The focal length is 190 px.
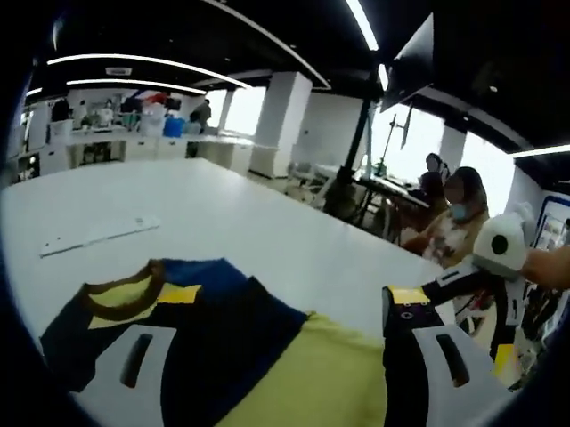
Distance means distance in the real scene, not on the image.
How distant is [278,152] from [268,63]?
232.0 cm

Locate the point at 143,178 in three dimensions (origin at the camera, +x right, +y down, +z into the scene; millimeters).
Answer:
(-491, -102, 475)

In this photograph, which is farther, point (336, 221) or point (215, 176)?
point (215, 176)

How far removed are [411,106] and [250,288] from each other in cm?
159.2

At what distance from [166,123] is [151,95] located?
168.31 inches

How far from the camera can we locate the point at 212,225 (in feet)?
1.18

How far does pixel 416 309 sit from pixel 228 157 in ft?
9.85

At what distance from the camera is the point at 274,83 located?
3.88 m

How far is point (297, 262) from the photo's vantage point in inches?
12.63

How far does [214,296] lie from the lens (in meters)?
0.20

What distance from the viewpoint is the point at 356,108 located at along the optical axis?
13.792 feet

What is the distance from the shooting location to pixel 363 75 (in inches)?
121.10

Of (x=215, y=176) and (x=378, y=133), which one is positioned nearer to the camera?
(x=215, y=176)

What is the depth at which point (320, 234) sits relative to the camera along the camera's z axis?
450 mm

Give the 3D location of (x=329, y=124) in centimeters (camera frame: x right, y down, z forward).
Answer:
(96.9, -224.9, 458.5)

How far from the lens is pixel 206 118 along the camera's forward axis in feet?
11.42

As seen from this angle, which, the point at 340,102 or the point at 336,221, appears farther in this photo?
the point at 340,102

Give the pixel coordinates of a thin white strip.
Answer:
[98,234]
